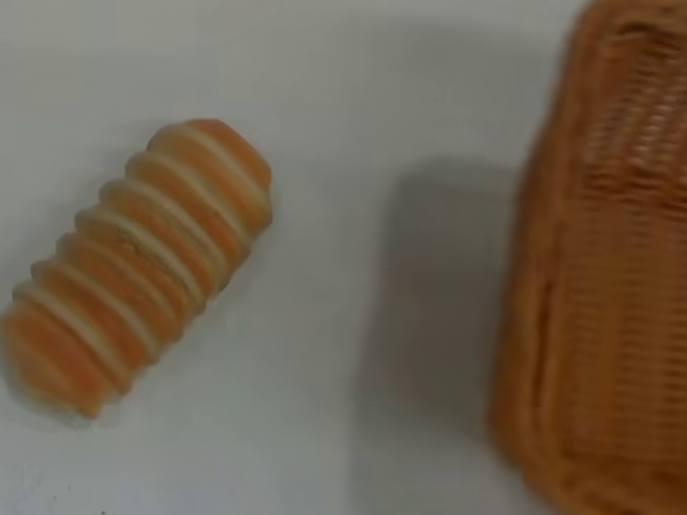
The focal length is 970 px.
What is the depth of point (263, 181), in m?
0.34
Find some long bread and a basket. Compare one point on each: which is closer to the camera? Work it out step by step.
Long bread: at (134, 263), depth ≈ 31.4 cm
Basket: at (625, 286), depth ≈ 40.9 cm
Compare the depths: 31.4 < 40.9
Answer: long bread
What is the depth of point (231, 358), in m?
0.37
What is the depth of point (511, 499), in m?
0.38
